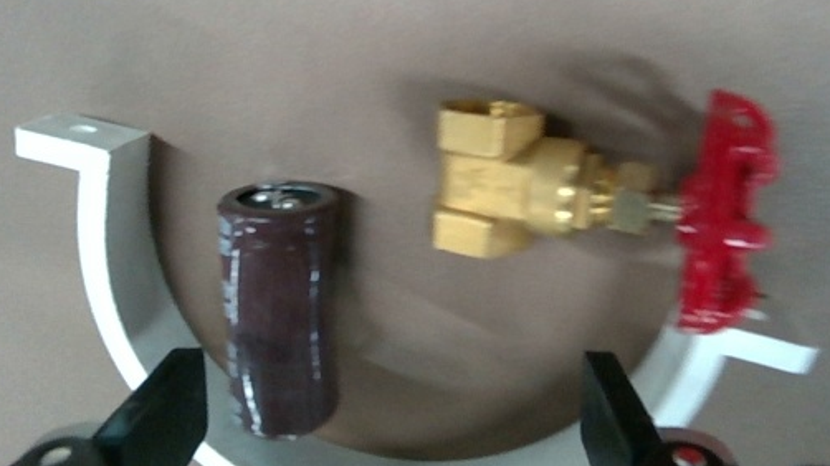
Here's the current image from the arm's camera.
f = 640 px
Measure the capacitor at (281, 304) for me, longest side.
[A] 0.07 meters
[B] 0.13 meters
Answer:
A
Would a 0.05 meters slot accommodate the capacitor at (281, 304) widthwise?
[A] No
[B] Yes
Answer:
B
